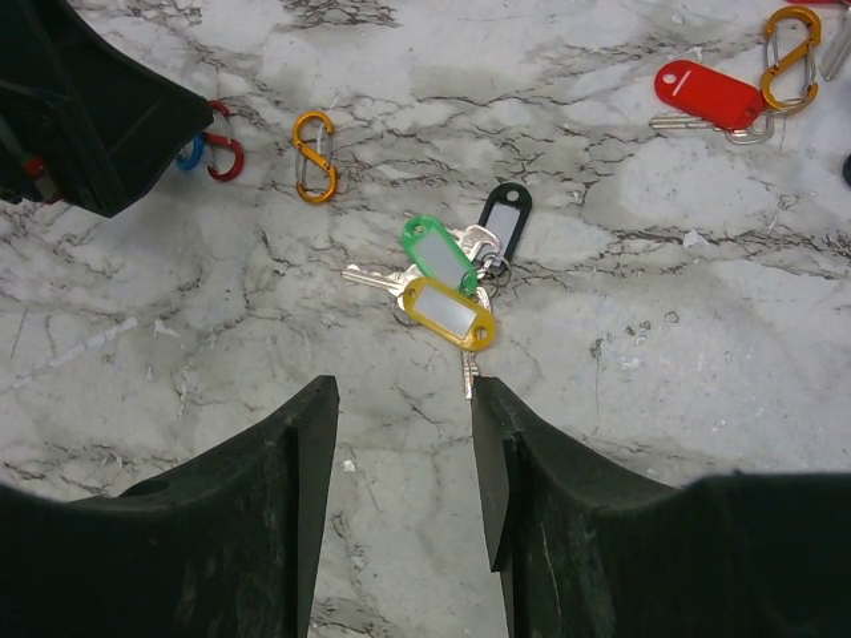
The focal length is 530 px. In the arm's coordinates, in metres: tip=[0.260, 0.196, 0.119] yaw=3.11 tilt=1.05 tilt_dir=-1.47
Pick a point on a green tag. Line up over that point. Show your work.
Green tag: pixel (430, 245)
Going straight down, the gripper lands at: (459, 393)
Gap right in the picture ≈ -0.012 m
Gap up in the picture ≈ 0.072 m
Picture right, in the arm's axes = (cos(yaw), sin(yaw)) = (cos(3.11), sin(3.11)) = (-1.000, 0.032)
Picture up, in the arm's axes = (-sin(yaw), cos(yaw)) = (-0.032, -1.000)
Move = gap right * picture right + gap up * picture up = -0.012 * (-1.000, 0.032) + 0.072 * (-0.032, -1.000) = (0.010, -0.072) m
New position = tip + move = (0.260, 0.196) + (0.010, -0.072) = (0.270, 0.124) m
Length of the move = sqrt(0.010^2 + (-0.072)^2) = 0.073 m
Lined up already (within 0.02 m)? 0.073 >= 0.02, so no
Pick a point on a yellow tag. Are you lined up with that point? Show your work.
Yellow tag: pixel (435, 306)
Going straight down, the gripper lands at: (459, 393)
Gap right in the picture ≈ -0.010 m
Gap up in the picture ≈ 0.041 m
Picture right, in the arm's axes = (cos(yaw), sin(yaw)) = (cos(3.11), sin(3.11)) = (-1.000, 0.032)
Picture up, in the arm's axes = (-sin(yaw), cos(yaw)) = (-0.032, -1.000)
Move = gap right * picture right + gap up * picture up = -0.010 * (-1.000, 0.032) + 0.041 * (-0.032, -1.000) = (0.009, -0.041) m
New position = tip + move = (0.260, 0.196) + (0.009, -0.041) = (0.269, 0.155) m
Length of the move = sqrt(0.009^2 + (-0.041)^2) = 0.042 m
Lined up (within 0.02 m)? 0.042 >= 0.02, so no
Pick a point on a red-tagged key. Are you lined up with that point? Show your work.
Red-tagged key: pixel (696, 89)
Going straight down, the gripper lands at: (459, 393)
Gap right in the picture ≈ 0.114 m
Gap up in the picture ≈ 0.138 m
Picture right, in the arm's axes = (cos(yaw), sin(yaw)) = (cos(3.11), sin(3.11)) = (-1.000, 0.032)
Picture up, in the arm's axes = (-sin(yaw), cos(yaw)) = (-0.032, -1.000)
Move = gap right * picture right + gap up * picture up = 0.114 * (-1.000, 0.032) + 0.138 * (-0.032, -1.000) = (-0.118, -0.134) m
New position = tip + move = (0.260, 0.196) + (-0.118, -0.134) = (0.142, 0.062) m
Length of the move = sqrt((-0.118)^2 + (-0.134)^2) = 0.179 m
Lined up (within 0.02 m)? 0.179 >= 0.02, so no
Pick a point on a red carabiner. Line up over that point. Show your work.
Red carabiner: pixel (217, 140)
Going straight down, the gripper lands at: (459, 393)
Gap right in the picture ≈ -0.132 m
Gap up in the picture ≈ 0.139 m
Picture right, in the arm's axes = (cos(yaw), sin(yaw)) = (cos(3.11), sin(3.11)) = (-1.000, 0.032)
Picture up, in the arm's axes = (-sin(yaw), cos(yaw)) = (-0.032, -1.000)
Move = gap right * picture right + gap up * picture up = -0.132 * (-1.000, 0.032) + 0.139 * (-0.032, -1.000) = (0.128, -0.143) m
New position = tip + move = (0.260, 0.196) + (0.128, -0.143) = (0.388, 0.053) m
Length of the move = sqrt(0.128^2 + (-0.143)^2) = 0.192 m
Lined up already (within 0.02 m)? 0.192 >= 0.02, so no
